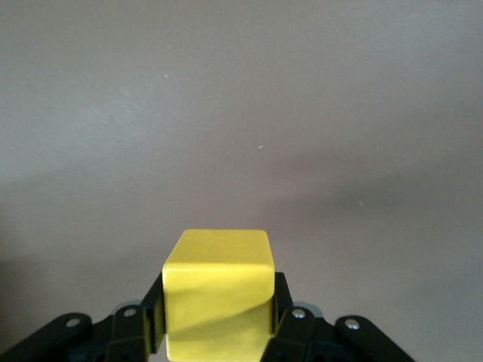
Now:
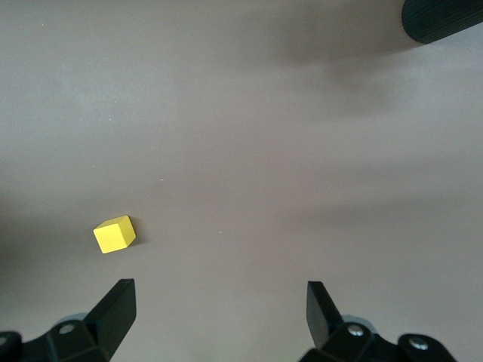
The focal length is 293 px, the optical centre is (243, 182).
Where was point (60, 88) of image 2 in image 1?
[84, 49]
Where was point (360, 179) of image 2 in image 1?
out of view
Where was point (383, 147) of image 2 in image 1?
out of view
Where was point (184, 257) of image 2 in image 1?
[313, 251]
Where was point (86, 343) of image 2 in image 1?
on the gripper
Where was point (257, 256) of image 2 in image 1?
[420, 222]
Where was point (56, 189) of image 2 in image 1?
[112, 200]
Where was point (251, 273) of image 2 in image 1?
[415, 249]
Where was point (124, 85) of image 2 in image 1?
[175, 17]
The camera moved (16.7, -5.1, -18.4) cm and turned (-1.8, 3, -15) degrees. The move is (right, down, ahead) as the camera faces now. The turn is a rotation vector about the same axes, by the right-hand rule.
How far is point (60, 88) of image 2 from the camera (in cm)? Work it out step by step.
Same point in image 1: (84, 49)
Lens distortion: small
Corrected for the turn = (84, 49) rotated by (1.8, -3, 15) degrees = (104, -7)
Parallax in y = -7 - 88 = -95 px
Pixels from centre = -7 - 182 = -189 px
Depth = (focal length * move down - pixels from centre * move ahead) / parallax = (293 * (-5.1) - (-189) * (-18.4)) / (-95) = (-1494.3 - 3477.6) / (-95) = -4971.9 / (-95) = 52.3 cm
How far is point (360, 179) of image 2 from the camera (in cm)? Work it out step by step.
Same point in image 1: out of view, so can't triangulate
Depth by eye ≈ 55.1 cm
